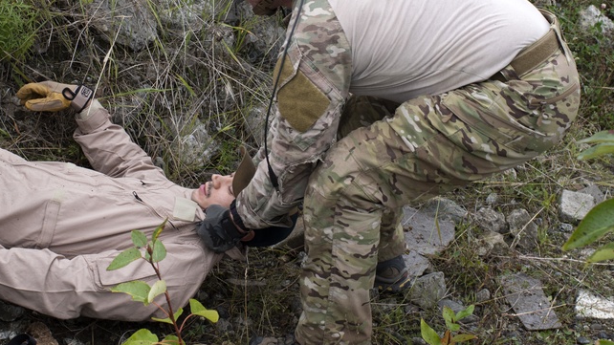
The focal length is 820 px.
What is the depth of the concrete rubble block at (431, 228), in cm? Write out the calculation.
Edges: (403, 231), (455, 231)
Real span ≈ 23.4 cm
Span in the image = 455 - 403 = 52 px
Distance = focal length · real span / span in the image = 820 · 23.4 / 52 = 369.0 cm
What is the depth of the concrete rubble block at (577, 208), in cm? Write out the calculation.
Edges: (559, 205), (595, 205)
Real span ≈ 17.0 cm
Span in the image = 595 - 559 = 36 px
Distance = focal length · real span / span in the image = 820 · 17.0 / 36 = 387.2 cm
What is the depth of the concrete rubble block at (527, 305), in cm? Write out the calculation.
Edges: (515, 273), (542, 329)
Real span ≈ 26.1 cm
Span in the image = √((542 - 515)² + (329 - 273)²) = 62 px
Distance = focal length · real span / span in the image = 820 · 26.1 / 62 = 345.2 cm
